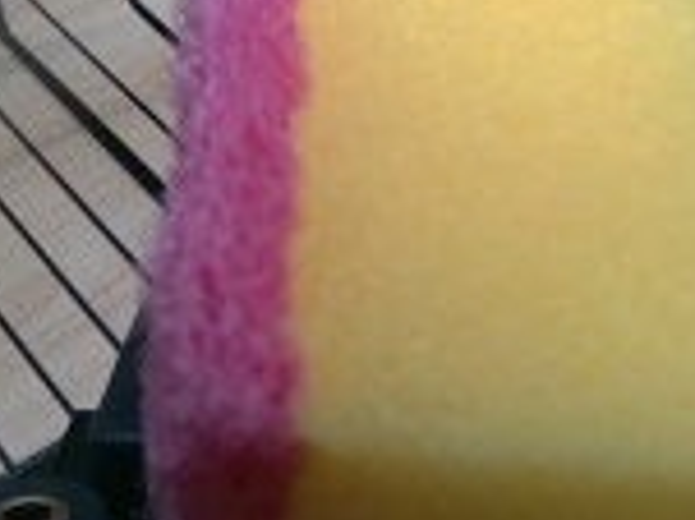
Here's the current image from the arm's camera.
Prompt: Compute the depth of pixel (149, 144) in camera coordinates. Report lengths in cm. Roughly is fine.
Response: 33 cm from the camera.

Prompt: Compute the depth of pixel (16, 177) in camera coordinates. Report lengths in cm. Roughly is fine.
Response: 31 cm from the camera.

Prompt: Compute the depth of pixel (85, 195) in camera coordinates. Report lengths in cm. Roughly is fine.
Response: 31 cm from the camera.

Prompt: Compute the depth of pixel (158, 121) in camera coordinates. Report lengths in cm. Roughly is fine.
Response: 33 cm from the camera.

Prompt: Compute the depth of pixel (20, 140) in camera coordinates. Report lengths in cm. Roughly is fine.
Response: 33 cm from the camera.

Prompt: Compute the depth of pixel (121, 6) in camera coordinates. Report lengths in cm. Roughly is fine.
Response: 38 cm from the camera.

